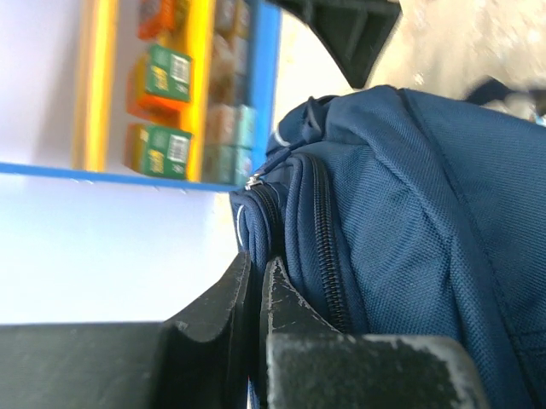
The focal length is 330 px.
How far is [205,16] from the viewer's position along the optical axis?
1.620ft

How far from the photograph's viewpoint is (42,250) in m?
0.55

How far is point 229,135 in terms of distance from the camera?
0.59 m

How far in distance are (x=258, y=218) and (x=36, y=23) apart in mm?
635

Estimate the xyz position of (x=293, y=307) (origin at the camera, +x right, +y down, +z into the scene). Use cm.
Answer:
(0.4, 2.7, 8.9)

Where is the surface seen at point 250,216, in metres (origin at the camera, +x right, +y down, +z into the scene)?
(-0.012, 0.004, 0.147)

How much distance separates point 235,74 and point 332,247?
564mm

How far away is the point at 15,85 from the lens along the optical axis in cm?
51.9

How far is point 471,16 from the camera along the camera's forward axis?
334mm

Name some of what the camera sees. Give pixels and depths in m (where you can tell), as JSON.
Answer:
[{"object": "student bag", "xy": [426, 221]}, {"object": "zipper", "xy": [324, 247], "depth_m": 0.137}]

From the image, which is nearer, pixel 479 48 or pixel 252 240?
pixel 252 240

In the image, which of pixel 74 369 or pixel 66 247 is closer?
pixel 74 369

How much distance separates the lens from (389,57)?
0.41 m

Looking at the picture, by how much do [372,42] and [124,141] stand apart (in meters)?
0.43

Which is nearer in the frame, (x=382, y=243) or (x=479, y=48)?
(x=382, y=243)

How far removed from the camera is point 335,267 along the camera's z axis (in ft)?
0.43

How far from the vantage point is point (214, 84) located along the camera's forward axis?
63.5 centimetres

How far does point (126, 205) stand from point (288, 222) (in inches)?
22.54
